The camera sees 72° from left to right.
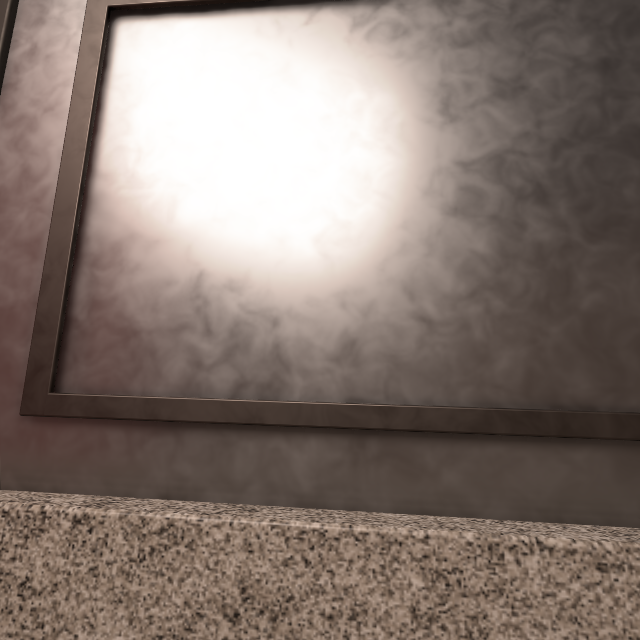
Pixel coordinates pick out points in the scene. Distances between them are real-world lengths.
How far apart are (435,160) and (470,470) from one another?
20.25 inches

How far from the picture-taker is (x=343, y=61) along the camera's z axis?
0.824 m

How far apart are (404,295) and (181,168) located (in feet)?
1.543

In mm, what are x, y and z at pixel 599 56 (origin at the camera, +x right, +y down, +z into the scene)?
(490, -462, 774)

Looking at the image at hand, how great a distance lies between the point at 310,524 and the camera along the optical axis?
0.513 meters

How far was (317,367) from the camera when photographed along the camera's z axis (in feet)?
2.350

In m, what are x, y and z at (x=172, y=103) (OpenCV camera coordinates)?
(-0.282, -0.414, 0.845)

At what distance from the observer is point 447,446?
672mm

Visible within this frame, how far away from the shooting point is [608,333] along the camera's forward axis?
681mm

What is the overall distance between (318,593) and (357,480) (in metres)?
0.200

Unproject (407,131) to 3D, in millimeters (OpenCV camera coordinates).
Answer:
(155, -335, 783)

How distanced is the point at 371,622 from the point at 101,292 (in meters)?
0.656

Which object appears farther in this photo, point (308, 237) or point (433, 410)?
point (308, 237)

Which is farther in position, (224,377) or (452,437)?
(224,377)

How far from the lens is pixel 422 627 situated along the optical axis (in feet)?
1.569

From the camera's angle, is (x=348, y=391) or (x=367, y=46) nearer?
(x=348, y=391)

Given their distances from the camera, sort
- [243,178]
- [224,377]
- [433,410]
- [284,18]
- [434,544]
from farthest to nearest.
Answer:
[284,18]
[243,178]
[224,377]
[433,410]
[434,544]

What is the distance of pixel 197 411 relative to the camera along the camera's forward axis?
700 mm

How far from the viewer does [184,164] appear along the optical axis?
816 mm

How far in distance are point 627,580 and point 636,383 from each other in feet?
1.001

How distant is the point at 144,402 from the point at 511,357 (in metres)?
0.587

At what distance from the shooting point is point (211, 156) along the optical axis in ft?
2.668

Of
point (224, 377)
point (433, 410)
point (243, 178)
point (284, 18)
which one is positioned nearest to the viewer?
point (433, 410)
